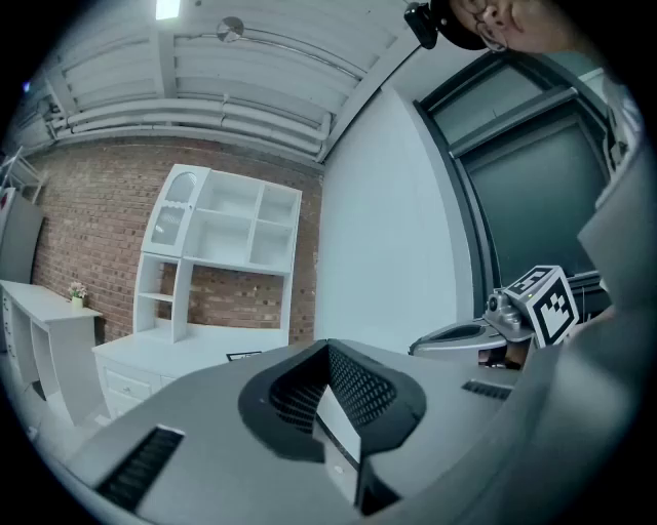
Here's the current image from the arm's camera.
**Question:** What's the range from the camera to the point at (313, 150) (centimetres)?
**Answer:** 134.7 centimetres

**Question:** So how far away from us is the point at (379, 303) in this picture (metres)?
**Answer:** 0.783 metres

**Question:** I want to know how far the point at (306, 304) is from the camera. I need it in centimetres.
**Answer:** 135.3 centimetres

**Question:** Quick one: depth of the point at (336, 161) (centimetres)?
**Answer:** 144.5 centimetres

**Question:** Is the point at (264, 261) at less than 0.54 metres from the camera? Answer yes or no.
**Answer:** No

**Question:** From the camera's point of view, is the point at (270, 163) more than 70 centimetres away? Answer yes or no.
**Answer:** Yes

